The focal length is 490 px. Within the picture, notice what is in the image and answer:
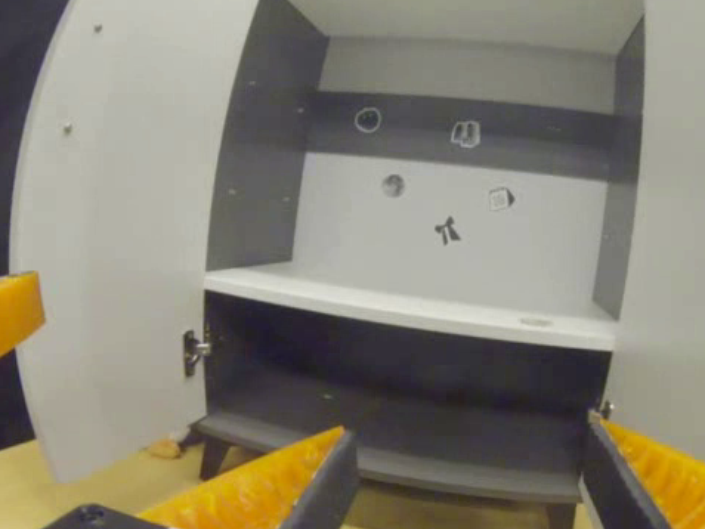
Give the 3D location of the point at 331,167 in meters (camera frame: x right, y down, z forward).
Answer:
(-0.038, -0.182, 0.779)

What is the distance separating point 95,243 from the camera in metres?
0.390

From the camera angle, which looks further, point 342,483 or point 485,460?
point 485,460

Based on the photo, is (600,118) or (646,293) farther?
(600,118)

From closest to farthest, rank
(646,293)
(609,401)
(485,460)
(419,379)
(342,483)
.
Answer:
(342,483), (646,293), (609,401), (485,460), (419,379)

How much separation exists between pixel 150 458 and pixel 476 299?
1.933 feet

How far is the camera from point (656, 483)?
0.095 meters

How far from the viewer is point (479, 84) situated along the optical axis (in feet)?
2.248

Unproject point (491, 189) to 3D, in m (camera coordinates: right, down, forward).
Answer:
(0.210, -0.130, 0.693)

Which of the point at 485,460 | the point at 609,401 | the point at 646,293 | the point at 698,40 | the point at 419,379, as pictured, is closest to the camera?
the point at 698,40

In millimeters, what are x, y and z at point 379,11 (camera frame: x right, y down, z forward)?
(19, -425, 613)

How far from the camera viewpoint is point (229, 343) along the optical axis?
627 mm

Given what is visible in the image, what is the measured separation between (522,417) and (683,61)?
1.828 feet

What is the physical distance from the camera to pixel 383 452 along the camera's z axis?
513mm

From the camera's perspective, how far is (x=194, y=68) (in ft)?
1.506

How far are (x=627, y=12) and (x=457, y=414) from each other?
2.184 feet

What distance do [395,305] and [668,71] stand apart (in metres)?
0.379

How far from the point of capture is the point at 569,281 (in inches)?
25.98

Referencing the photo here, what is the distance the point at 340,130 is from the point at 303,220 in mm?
182

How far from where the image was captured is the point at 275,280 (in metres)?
0.588

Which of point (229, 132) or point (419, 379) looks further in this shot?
point (419, 379)

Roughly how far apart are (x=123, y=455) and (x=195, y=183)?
0.347 m

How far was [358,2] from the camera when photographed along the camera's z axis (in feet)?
1.943
